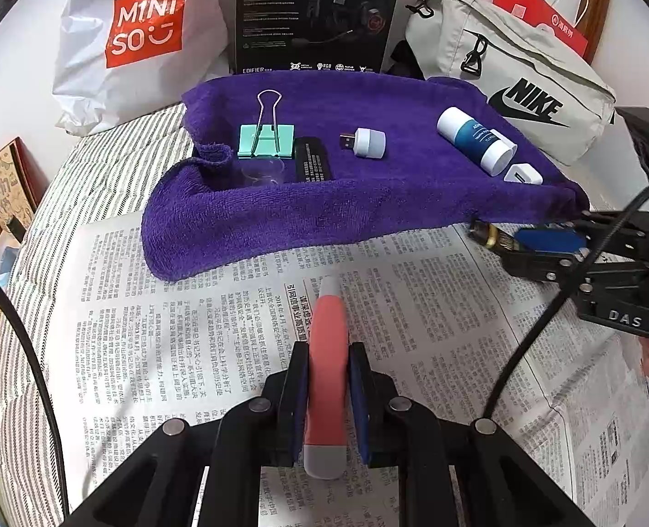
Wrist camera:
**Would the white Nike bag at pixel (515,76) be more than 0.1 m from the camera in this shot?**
yes

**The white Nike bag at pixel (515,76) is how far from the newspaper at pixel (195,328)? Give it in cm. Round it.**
around 46 cm

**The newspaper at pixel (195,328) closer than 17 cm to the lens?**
yes

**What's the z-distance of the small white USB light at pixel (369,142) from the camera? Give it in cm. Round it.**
around 19 cm

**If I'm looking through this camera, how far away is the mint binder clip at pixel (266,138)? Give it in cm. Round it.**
around 19 cm

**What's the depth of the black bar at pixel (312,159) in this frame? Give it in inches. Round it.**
around 7 in

